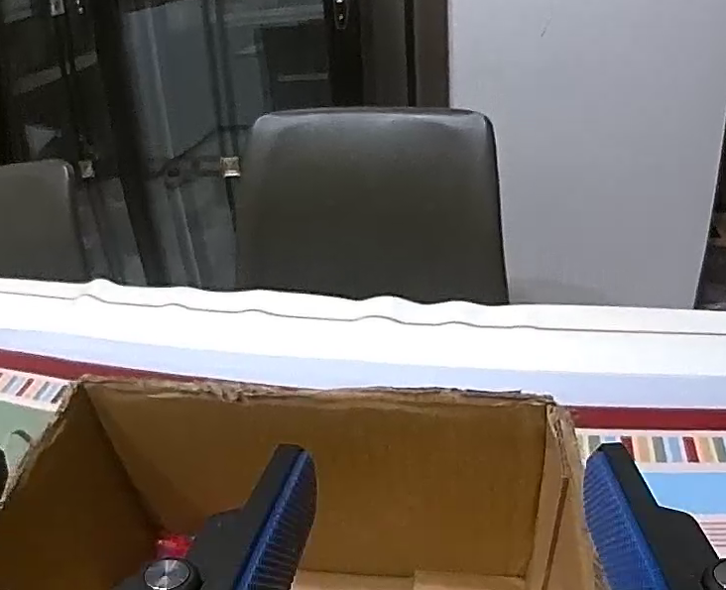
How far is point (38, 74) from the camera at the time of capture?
1.581 meters

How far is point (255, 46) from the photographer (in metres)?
1.360

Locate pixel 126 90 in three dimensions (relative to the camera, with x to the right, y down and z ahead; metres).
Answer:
(-0.652, -0.541, 1.506)

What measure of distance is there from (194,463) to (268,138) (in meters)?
0.649

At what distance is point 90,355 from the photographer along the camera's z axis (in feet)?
1.848

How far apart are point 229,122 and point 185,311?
0.996 meters

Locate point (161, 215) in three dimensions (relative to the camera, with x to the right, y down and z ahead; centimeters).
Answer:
(-59.4, -22.7, 171.5)

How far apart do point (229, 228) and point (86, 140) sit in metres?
0.537

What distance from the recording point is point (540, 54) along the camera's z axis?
110.4 centimetres

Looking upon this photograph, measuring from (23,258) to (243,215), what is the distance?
1.118ft

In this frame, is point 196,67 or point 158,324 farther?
point 196,67

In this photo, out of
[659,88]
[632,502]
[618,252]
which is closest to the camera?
[632,502]

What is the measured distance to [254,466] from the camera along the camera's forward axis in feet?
0.940

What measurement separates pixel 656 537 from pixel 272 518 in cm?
6.1

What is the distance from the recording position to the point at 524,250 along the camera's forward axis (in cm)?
134.0

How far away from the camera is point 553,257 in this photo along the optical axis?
1.329 m

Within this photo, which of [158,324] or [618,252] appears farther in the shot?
[618,252]

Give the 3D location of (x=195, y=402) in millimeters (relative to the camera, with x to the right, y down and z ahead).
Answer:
(-77, 48, 269)

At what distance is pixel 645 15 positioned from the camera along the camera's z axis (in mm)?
1005

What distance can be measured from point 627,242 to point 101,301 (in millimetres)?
1081

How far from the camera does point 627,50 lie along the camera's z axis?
105.0cm

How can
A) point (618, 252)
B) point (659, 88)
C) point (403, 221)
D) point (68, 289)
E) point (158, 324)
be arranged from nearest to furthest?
point (158, 324) < point (68, 289) < point (403, 221) < point (659, 88) < point (618, 252)

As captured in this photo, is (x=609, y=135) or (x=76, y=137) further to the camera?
(x=76, y=137)
